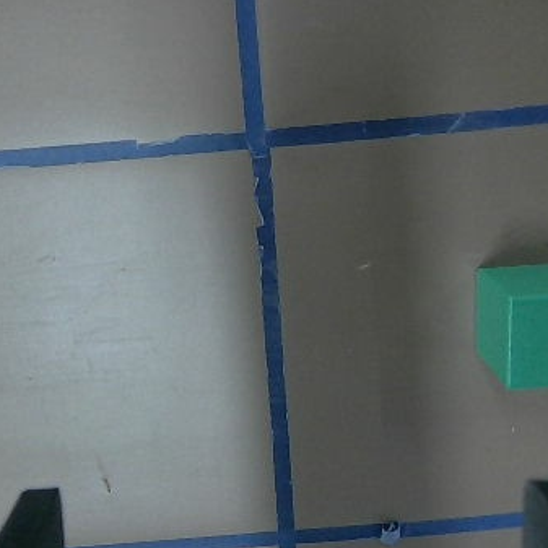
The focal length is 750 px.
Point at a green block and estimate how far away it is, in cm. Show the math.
Position in the image: (540, 313)
Opposite edges: (542, 265), (542, 387)
Size in pixels = 387 − 265 = 122 px
True size ≈ 6.4 cm
Depth = focal length × true size ÷ size in pixels = 750 × 6.4 ÷ 122 = 39.3 cm
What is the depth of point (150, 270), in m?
0.408
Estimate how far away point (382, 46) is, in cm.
38.1
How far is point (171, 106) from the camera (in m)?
0.387
